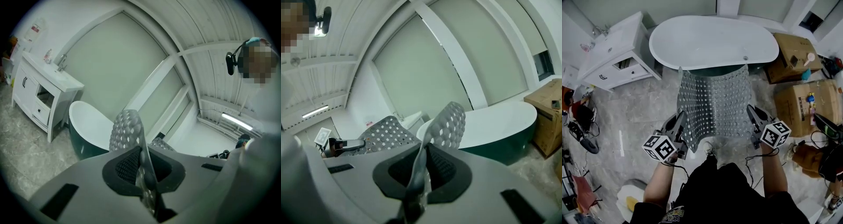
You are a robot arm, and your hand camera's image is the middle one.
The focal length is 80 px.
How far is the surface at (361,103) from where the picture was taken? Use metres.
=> Roughly 2.409 metres
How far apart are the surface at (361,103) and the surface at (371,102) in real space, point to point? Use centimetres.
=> Roughly 74.1 centimetres
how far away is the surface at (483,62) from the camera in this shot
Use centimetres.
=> Roughly 79.0 centimetres
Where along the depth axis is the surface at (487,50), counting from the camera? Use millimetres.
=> Roughly 693 millimetres
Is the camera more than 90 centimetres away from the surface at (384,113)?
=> Yes
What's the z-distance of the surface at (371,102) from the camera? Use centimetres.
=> Roughly 204.8 centimetres
